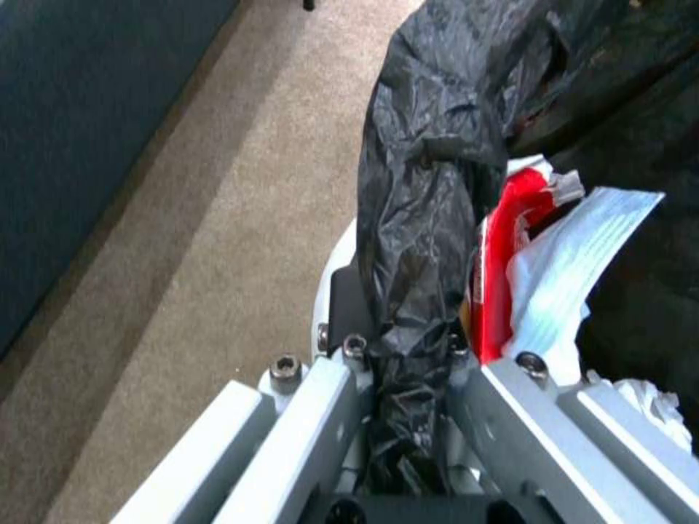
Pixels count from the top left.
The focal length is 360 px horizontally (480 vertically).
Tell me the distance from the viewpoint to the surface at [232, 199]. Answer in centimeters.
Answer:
59.6 centimeters
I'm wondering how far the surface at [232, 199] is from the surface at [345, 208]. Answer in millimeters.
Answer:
190 millimeters
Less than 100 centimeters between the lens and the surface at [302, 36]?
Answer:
yep
